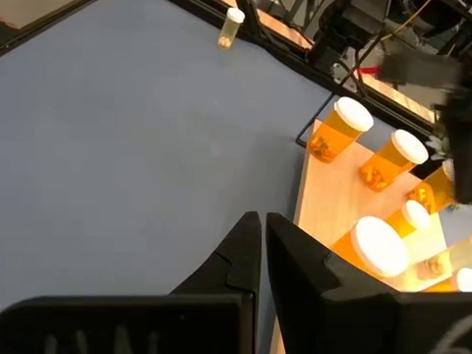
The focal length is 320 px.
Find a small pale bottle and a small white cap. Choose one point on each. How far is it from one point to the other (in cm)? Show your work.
Small pale bottle: pixel (235, 16), depth: about 48.9 cm
Small white cap: pixel (377, 242), depth: about 22.5 cm
Gap in the image plane: about 30.9 cm
Depth gap = 48.9 - 22.5 = 26.4 cm
Distance = sqrt(gap in the image plane^2 + depth gap^2) = sqrt(30.9^2 + 26.4^2) = 40.6 cm
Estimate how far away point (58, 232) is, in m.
0.25
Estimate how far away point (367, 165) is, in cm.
39.1
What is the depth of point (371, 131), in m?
0.57
